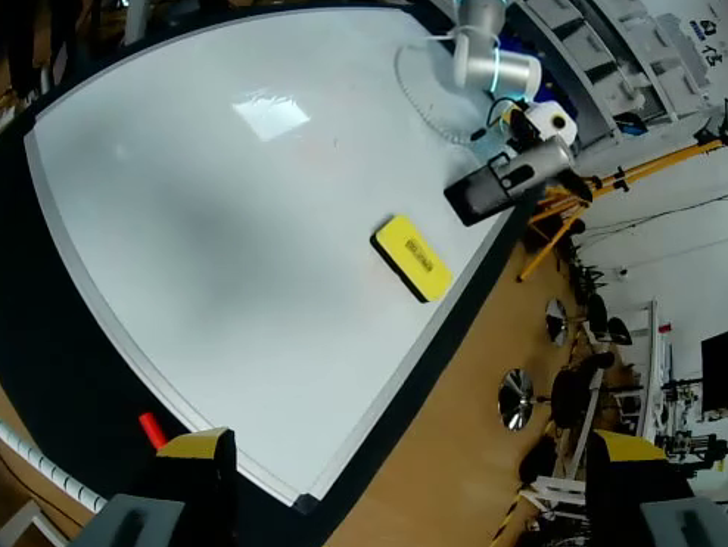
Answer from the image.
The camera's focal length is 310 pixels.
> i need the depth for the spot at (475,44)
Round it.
Looks like 45cm.
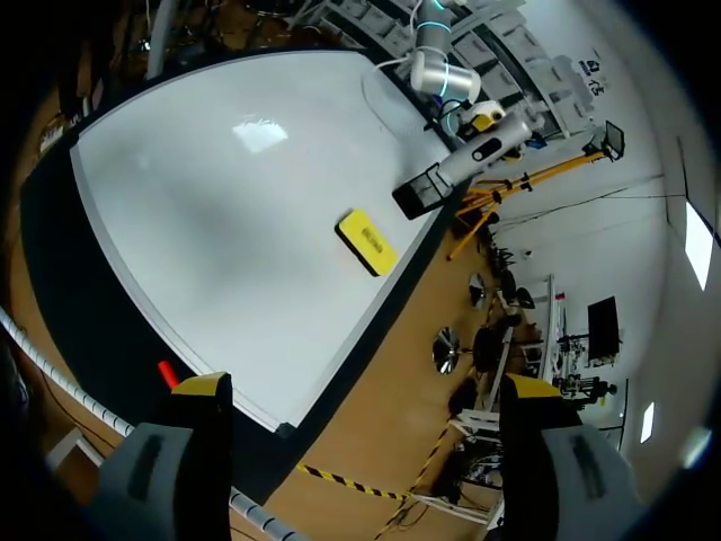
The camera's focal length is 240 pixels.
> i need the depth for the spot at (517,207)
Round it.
Looks like 220cm.
